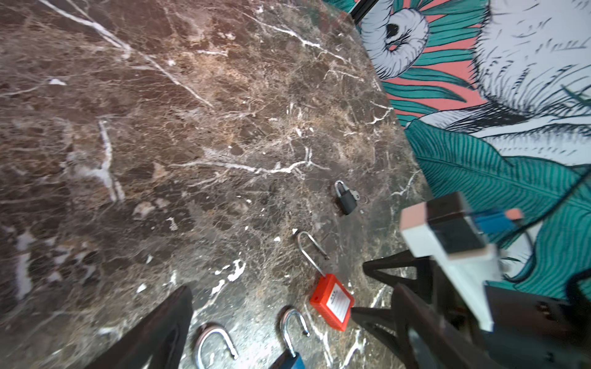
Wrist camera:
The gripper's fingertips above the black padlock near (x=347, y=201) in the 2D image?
no
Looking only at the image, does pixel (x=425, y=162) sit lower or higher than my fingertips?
higher
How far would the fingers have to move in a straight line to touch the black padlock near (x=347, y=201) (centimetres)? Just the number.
25.0
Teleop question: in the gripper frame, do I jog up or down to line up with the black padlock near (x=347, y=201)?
down
